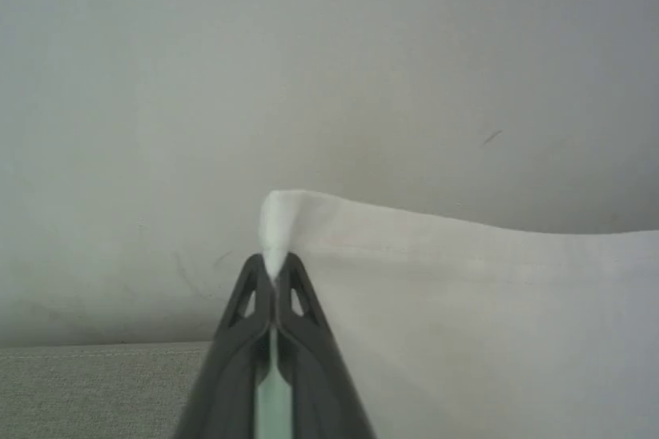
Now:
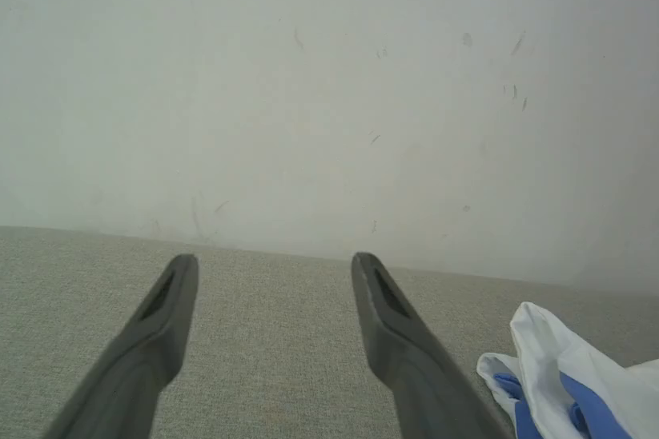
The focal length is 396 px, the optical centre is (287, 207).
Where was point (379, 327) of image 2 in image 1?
on the gripper
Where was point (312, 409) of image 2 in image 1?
out of view
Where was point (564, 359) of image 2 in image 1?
out of view
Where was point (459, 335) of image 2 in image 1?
out of view
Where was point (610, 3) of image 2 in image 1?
out of view
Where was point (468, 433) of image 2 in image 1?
on the gripper
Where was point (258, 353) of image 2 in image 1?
out of view
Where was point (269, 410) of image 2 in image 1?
out of view
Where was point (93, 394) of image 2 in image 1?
on the gripper
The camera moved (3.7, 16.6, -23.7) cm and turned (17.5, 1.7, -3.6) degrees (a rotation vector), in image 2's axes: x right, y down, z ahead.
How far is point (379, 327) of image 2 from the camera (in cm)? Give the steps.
Same point in image 1: it moves with the camera, so can't triangulate
Depth ≈ 7.8 cm
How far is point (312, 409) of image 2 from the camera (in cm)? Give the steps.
Same point in image 1: out of view, so can't triangulate
Depth ≈ 23.7 cm
